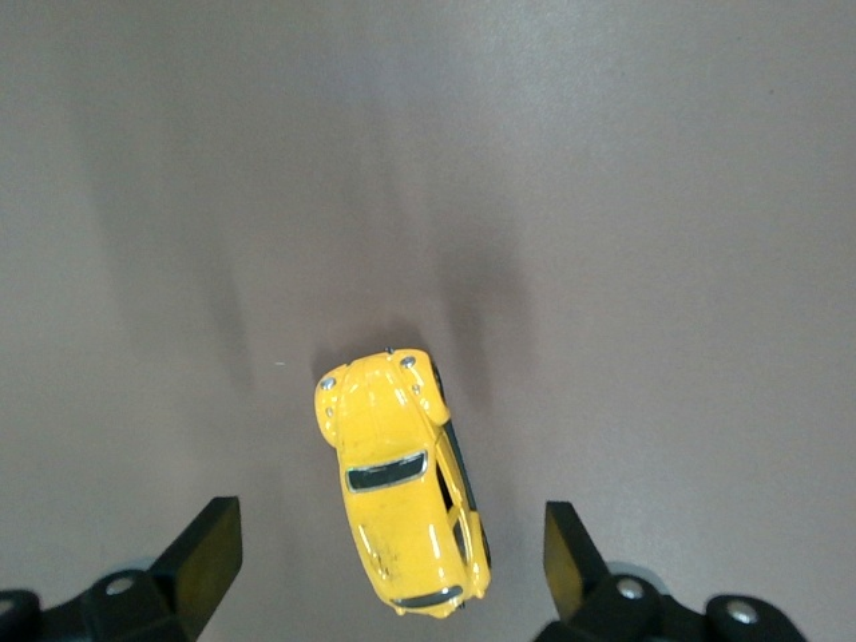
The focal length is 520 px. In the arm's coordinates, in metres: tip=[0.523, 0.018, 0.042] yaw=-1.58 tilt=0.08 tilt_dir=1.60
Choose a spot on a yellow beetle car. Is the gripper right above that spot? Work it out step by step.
Yellow beetle car: at (381, 411)
Going straight down, the gripper lands at: (402, 491)
Gap right in the image ≈ -0.008 m
Gap up in the image ≈ 0.026 m
Image right, in the arm's axes = (cos(yaw), sin(yaw)) = (cos(-1.58), sin(-1.58)) = (-0.009, -1.000)
Image up, in the arm's axes = (-sin(yaw), cos(yaw)) = (1.000, -0.009)
Move = gap right × image right + gap up × image up = -0.008 × (-0.009, -1.000) + 0.026 × (1.000, -0.009) = (0.026, 0.008) m
Goal = tip + move = (0.523, 0.018) + (0.026, 0.008) = (0.549, 0.026) m
Distance to move = √(0.026² + 0.008²) = 0.027 m
Lined up (within 0.02 m)? 0.027 ≥ 0.02, so no
